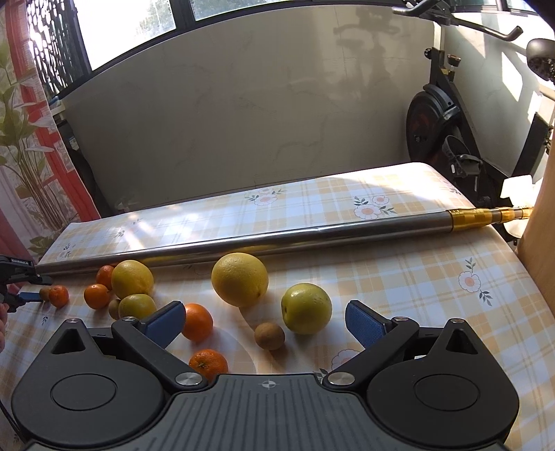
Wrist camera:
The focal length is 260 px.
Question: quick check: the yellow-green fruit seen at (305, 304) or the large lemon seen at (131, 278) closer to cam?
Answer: The yellow-green fruit is nearer.

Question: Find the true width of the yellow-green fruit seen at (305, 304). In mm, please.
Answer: Best guess: 44 millimeters.

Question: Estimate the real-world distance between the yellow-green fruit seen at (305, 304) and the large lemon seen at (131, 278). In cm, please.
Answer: About 20.8 centimeters.

